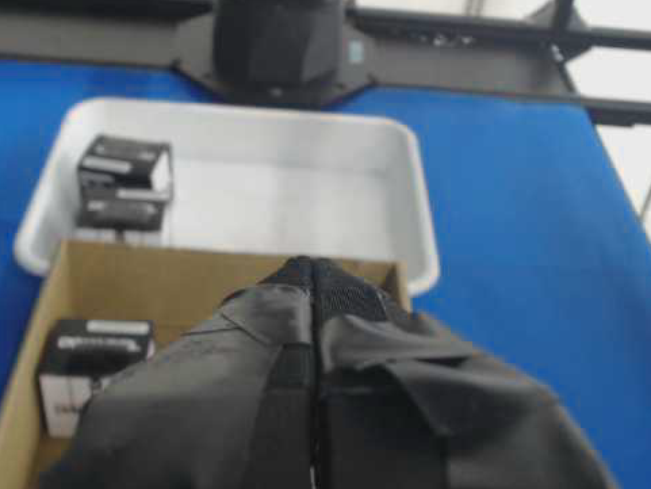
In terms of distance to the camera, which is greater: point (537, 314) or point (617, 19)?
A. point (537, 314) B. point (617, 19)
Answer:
B
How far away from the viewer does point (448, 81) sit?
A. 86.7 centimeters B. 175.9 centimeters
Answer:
A
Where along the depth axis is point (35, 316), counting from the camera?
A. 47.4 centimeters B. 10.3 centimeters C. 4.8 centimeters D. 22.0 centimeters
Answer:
A
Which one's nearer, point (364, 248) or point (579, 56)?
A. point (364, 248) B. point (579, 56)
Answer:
A
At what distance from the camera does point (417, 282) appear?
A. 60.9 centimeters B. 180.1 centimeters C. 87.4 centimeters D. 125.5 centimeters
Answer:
A
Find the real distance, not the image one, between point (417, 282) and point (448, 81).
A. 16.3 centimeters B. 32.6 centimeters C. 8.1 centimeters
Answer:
B
